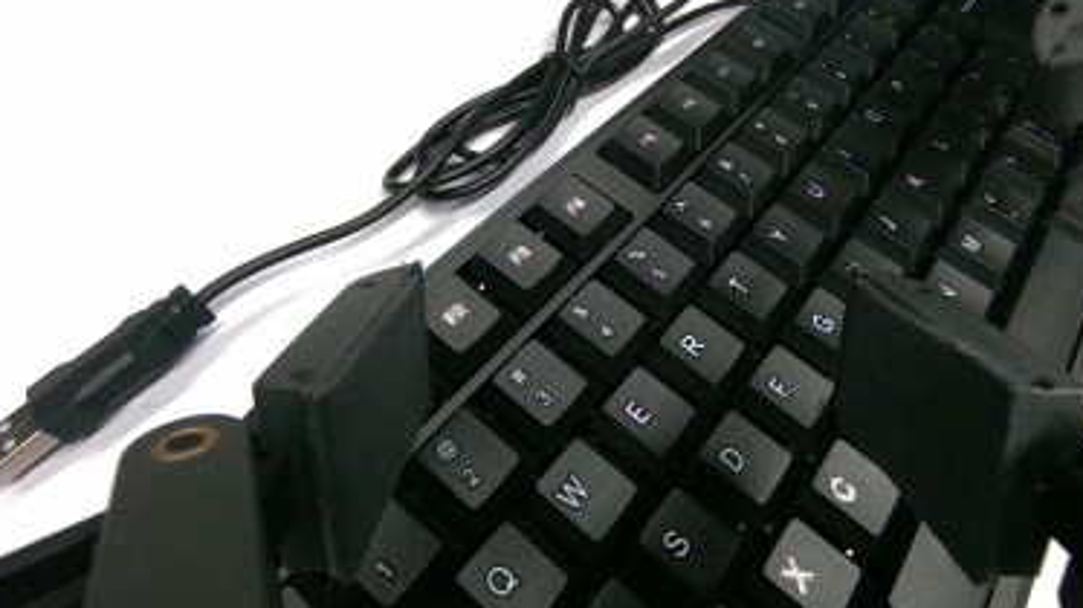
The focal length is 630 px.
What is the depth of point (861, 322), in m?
0.08
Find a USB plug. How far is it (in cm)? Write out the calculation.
Pixel: (85, 389)
Endpoints: (70, 362), (110, 412)
Apparent size = √((110 - 70)² + (412 - 362)²) = 64 px
Physical size ≈ 1.2 cm
Distance = focal length · physical size / apparent size = 630 · 1.2 / 64 = 11.8 cm
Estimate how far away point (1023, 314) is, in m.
0.14
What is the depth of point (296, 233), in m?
0.16
